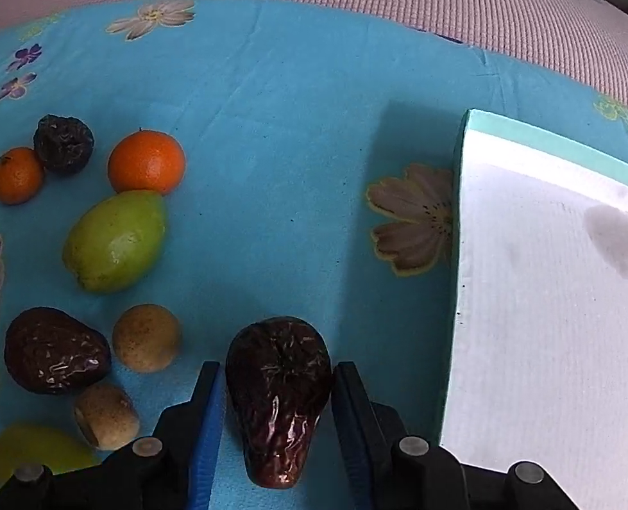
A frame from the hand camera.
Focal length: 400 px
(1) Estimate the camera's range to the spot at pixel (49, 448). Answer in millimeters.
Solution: 95 mm.
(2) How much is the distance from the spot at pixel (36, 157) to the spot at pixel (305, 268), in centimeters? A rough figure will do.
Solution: 17 cm.
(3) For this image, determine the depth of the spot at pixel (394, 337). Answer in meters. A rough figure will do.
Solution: 0.15 m.
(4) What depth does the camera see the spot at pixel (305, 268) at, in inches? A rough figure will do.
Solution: 7 in.
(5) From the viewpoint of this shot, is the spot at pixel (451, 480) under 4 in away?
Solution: Yes.
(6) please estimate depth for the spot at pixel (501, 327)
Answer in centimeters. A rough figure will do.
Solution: 15 cm.
